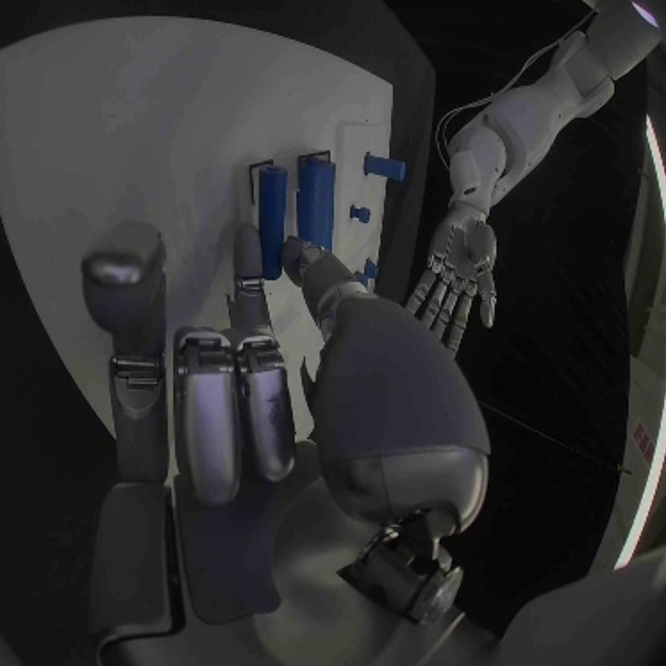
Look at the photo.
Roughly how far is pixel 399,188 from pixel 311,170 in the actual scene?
33.1 centimeters
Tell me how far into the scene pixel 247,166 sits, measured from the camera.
12.2 centimeters
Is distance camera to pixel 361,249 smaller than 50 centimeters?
yes
